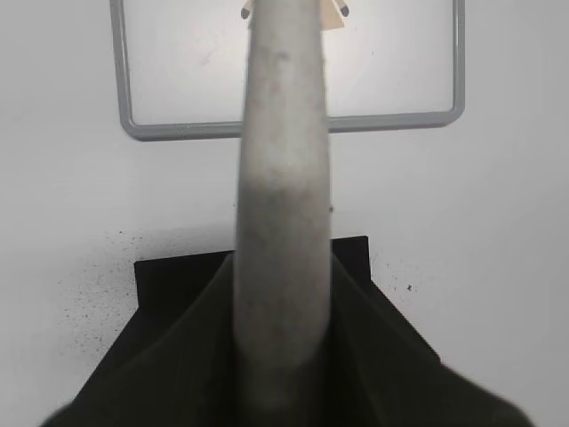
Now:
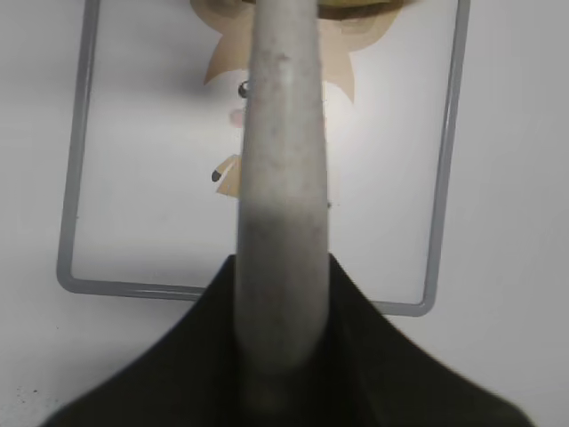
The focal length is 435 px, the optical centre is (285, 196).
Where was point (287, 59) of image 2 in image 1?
moved
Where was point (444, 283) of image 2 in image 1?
[471, 89]
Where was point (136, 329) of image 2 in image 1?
[197, 167]
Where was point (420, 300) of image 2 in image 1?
[451, 106]
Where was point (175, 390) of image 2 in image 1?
on the gripper
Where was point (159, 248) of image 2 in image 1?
[205, 89]
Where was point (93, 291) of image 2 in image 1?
[154, 135]
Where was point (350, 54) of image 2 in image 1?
out of view
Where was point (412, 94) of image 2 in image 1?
out of view
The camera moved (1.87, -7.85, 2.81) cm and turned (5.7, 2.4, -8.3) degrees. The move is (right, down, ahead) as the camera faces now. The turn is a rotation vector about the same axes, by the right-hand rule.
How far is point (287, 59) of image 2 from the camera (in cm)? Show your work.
Match in image 1: it moved, so can't triangulate
Depth ≈ 7.6 cm
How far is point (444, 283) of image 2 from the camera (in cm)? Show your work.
Match in image 1: (471, 89)
Lens distortion: small
Without the rotation = (471, 89) rotated by (-5.7, -2.4, 8.3) degrees = (457, 161)
Parallax in y = 161 - 283 = -122 px
Pixels from centre = 161 - 196 = -35 px
Depth = (focal length * move down - pixels from centre * move ahead) / parallax = (435 * (-7.85) - (-35) * 2.81) / (-122) = (-3414.75 - (-98.35)) / (-122) = -3316.4 / (-122) = 27.2 cm
